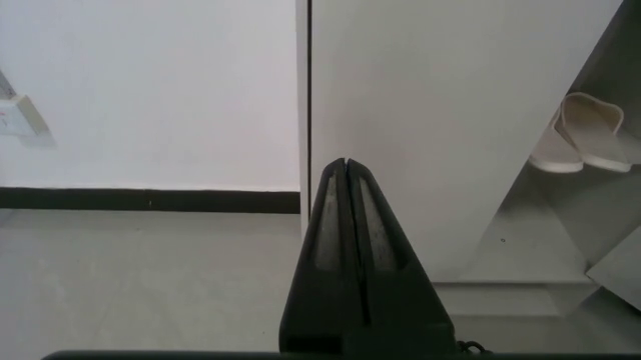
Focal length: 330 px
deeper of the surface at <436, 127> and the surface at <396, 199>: surface at <396, 199>
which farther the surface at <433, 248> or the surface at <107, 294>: surface at <107, 294>
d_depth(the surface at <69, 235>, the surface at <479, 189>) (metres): 0.323
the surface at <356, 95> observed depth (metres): 0.271
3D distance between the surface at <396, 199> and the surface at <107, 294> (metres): 0.554
